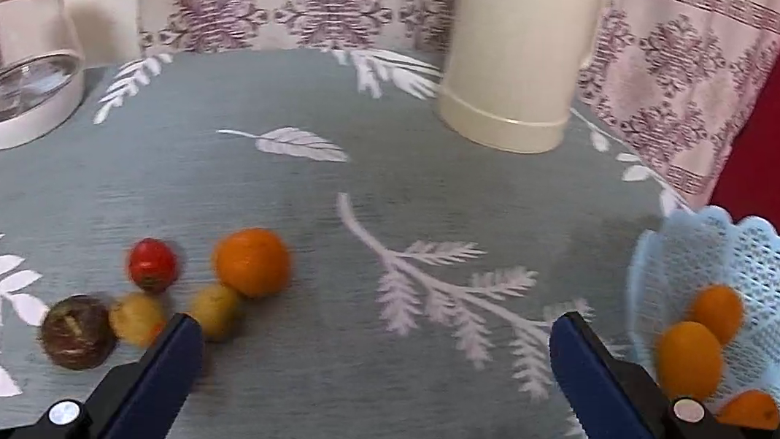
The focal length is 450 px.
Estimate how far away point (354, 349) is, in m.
0.207
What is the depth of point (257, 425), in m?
0.171
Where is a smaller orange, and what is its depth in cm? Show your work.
Pixel: (249, 261)
Opposite edges: (215, 272), (289, 254)
Apparent span = sqrt((289 - 215)**2 + (272 - 254)**2) = 76 px
True span ~ 3.9 cm
Distance = focal length * true span / apparent span = 450 * 3.9 / 76 = 23.1 cm
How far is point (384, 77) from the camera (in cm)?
46.0
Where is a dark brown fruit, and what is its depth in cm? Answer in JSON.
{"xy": [79, 337], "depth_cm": 17.1}
